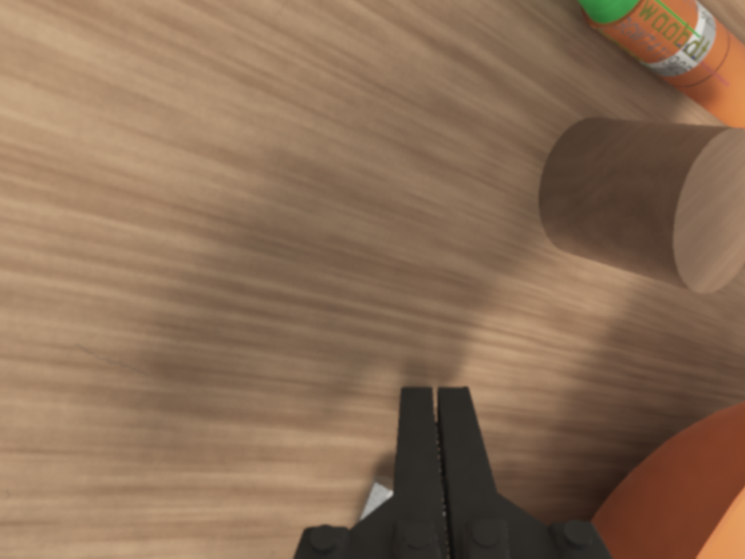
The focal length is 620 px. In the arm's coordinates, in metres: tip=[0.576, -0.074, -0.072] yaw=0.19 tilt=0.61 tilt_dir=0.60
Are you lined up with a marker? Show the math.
Marker: at (685, 44)
Going straight down, the gripper lands at: (420, 394)
Error right in the picture ≈ 0.063 m
Error up in the picture ≈ 0.078 m
Picture right, in the arm's axes = (cos(yaw), sin(yaw)) = (cos(0.19), sin(0.19)) = (0.982, 0.189)
Picture up, in the arm's axes = (-sin(yaw), cos(yaw)) = (-0.189, 0.982)
Move = error right × picture right + error up × picture up = 0.063 × (0.982, 0.189) + 0.078 × (-0.189, 0.982) = (0.047, 0.089) m
Target = tip + move = (0.576, -0.074) + (0.047, 0.089) = (0.623, 0.015) m
Distance to move = √(0.047² + 0.089²) = 0.101 m
Lined up (within 0.02 m)? 0.101 ≥ 0.02, so no
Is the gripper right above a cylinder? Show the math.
Cylinder: at (657, 199)
Going straight down, the gripper lands at: (420, 394)
Error right in the picture ≈ 0.036 m
Error up in the picture ≈ 0.047 m
Picture right, in the arm's axes = (cos(yaw), sin(yaw)) = (cos(0.19), sin(0.19)) = (0.982, 0.189)
Picture up, in the arm's axes = (-sin(yaw), cos(yaw)) = (-0.189, 0.982)
Move = error right × picture right + error up × picture up = 0.036 × (0.982, 0.189) + 0.047 × (-0.189, 0.982) = (0.026, 0.053) m
Target = tip + move = (0.576, -0.074) + (0.026, 0.053) = (0.602, -0.021) m
Distance to move = √(0.026² + 0.053²) = 0.059 m
Lined up (within 0.02 m)? 0.059 ≥ 0.02, so no
